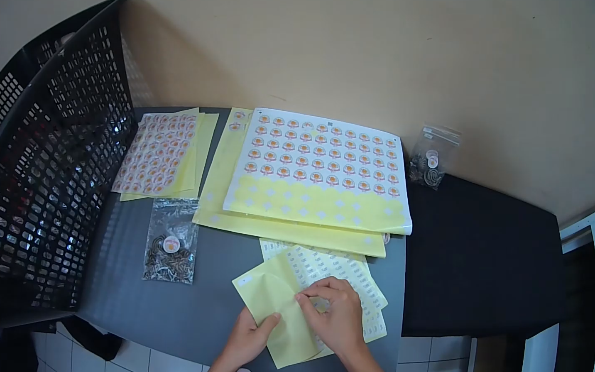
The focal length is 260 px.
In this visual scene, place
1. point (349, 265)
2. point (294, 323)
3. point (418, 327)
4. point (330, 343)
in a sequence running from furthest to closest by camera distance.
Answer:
point (418, 327) → point (349, 265) → point (294, 323) → point (330, 343)

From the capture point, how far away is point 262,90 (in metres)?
0.497

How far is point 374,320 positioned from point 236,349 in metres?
0.221

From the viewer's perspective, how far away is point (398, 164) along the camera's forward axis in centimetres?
50.2

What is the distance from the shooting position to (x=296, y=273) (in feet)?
1.233

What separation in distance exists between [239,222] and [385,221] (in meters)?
0.246

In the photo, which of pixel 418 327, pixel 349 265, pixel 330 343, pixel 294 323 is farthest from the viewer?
pixel 418 327

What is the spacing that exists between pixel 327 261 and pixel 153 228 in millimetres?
307

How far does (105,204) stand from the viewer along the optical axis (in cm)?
41.0

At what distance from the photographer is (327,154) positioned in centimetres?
49.5

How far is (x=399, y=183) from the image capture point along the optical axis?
1.570 ft

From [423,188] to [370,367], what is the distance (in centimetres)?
43.2

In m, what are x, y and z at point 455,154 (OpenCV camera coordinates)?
(0.368, -0.087, 0.515)

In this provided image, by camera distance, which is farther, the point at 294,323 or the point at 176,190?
the point at 176,190

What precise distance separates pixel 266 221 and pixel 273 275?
0.107 meters

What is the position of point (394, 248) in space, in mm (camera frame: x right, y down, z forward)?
(173, 106, 421)

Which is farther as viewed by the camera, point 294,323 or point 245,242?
point 245,242

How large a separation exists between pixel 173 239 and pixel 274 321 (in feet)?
0.700

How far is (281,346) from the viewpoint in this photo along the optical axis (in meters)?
0.321

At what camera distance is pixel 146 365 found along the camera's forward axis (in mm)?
924

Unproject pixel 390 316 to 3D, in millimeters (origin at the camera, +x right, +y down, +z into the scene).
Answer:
(155, 210, 360)

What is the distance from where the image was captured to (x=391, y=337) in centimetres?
34.3

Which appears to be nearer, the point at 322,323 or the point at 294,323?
the point at 322,323
